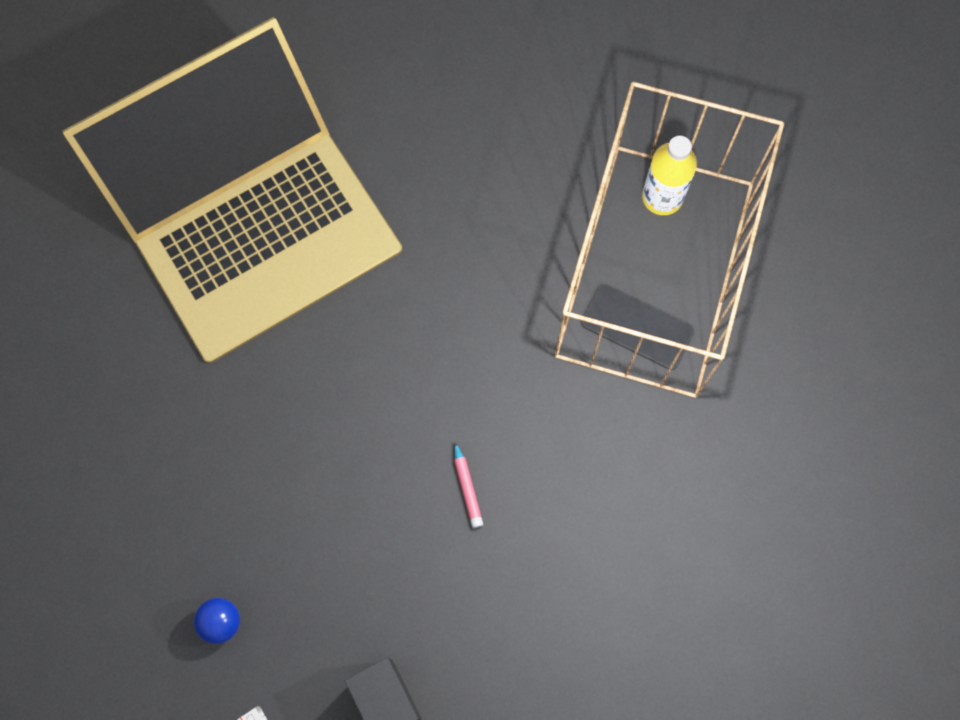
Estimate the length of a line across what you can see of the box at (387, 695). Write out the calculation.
True size ≈ 6.4 cm
Opposite edges: (359, 710), (405, 687)
Size in pixels = √((405 − 359)² + (710 − 687)²) = 51 px
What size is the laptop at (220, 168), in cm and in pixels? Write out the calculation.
True size ≈ 37.0 cm
Opposite edges: (168, 74), (299, 310)
Size in pixels = √((299 − 168)² + (310 − 74)²) = 270 px
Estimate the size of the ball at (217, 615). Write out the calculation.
True size ≈ 5.7 cm
Opposite edges: (217, 598), (217, 643)
Size in pixels = 643 − 598 = 45 px
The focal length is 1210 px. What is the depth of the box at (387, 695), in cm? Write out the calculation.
Depth = focal length × true size ÷ size in pixels = 1210 × 6.4 ÷ 51 = 151.8 cm
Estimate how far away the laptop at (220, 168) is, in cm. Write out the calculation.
Depth = focal length × true size ÷ size in pixels = 1210 × 37.0 ÷ 270 = 165.8 cm
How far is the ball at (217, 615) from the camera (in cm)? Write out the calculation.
Depth = focal length × true size ÷ size in pixels = 1210 × 5.7 ÷ 45 = 153.3 cm
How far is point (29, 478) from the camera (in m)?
1.675
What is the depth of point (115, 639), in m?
1.614
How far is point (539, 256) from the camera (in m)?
1.764
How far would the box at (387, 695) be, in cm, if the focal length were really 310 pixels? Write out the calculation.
Depth = focal length × true size ÷ size in pixels = 310 × 6.4 ÷ 51 = 38.9 cm
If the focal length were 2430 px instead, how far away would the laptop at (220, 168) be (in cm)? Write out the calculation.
Depth = focal length × true size ÷ size in pixels = 2430 × 37.0 ÷ 270 = 333.0 cm
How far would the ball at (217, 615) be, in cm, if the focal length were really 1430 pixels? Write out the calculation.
Depth = focal length × true size ÷ size in pixels = 1430 × 5.7 ÷ 45 = 181.1 cm
